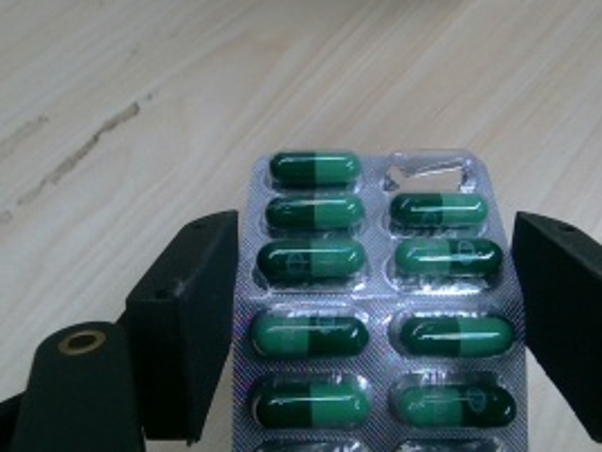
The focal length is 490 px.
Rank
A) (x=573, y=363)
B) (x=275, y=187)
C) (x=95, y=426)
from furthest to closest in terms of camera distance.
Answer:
1. (x=275, y=187)
2. (x=573, y=363)
3. (x=95, y=426)

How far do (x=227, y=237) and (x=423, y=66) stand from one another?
0.168 metres

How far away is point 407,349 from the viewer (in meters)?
0.080

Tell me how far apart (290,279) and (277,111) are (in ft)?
0.456

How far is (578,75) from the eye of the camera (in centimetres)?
21.9

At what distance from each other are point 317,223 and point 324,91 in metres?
0.138

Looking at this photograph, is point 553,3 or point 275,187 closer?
point 275,187

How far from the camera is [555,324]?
0.261 feet

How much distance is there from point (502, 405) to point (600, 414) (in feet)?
0.046

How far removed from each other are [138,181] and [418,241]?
14.3cm

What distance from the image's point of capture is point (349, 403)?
7.6 centimetres

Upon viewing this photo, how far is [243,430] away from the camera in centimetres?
8.0

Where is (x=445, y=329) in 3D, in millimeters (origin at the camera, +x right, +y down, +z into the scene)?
(24, 17, 79)

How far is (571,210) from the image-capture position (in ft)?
0.645

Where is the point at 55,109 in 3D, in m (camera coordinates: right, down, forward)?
(-0.103, -0.049, 0.209)

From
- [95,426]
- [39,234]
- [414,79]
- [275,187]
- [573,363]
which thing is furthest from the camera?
[414,79]

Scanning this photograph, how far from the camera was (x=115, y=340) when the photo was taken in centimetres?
6.7

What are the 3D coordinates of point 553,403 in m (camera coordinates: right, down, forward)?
(0.092, 0.064, 0.171)

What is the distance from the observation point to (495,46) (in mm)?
225

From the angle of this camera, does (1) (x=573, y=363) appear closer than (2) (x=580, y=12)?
Yes

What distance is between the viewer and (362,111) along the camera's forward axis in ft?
0.694

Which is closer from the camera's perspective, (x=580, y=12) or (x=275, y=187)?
(x=275, y=187)

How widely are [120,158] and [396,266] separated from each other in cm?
15.1
